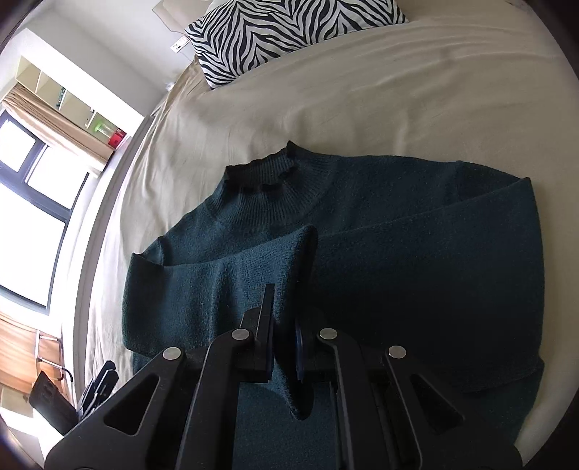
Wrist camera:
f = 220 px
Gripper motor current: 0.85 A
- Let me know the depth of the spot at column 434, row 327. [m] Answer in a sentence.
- Relative to the camera, the spot at column 434, row 327 sits at a depth of 0.119 metres.
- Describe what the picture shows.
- A dark teal knit sweater lies on a beige sheeted bed with one sleeve folded across its front, with black gripper fingers below and a zebra-striped cushion above.
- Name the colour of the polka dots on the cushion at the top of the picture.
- The cushion has no polka dots; it has black and white zebra stripes.
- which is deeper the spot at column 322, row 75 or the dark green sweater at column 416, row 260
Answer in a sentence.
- Of the spot at column 322, row 75 and the dark green sweater at column 416, row 260, the one sitting further away is the spot at column 322, row 75.
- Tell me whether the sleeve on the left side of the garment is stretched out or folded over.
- It is folded over across the front of the garment.
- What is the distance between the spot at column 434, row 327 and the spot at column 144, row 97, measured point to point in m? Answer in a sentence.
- The Euclidean distance from the spot at column 434, row 327 to the spot at column 144, row 97 measures 2.406 metres.
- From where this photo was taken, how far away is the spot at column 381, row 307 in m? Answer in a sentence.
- Measured from the camera, the spot at column 381, row 307 is 0.142 metres away.
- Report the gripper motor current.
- 0.85 A
